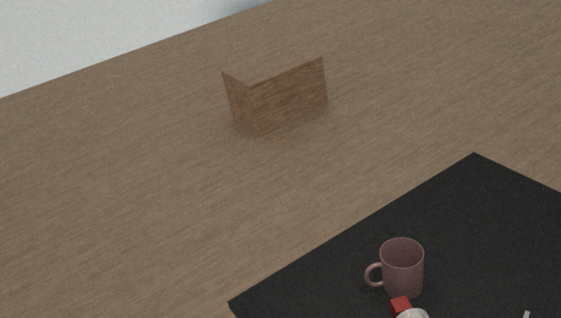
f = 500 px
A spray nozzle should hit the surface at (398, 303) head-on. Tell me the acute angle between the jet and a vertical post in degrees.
0 degrees
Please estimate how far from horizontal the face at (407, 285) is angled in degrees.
88 degrees
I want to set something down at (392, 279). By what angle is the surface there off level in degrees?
88 degrees
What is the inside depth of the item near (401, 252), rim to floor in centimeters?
9.6 centimeters
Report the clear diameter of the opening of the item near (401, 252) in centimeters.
9.1 centimeters
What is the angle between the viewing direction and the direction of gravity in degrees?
56 degrees
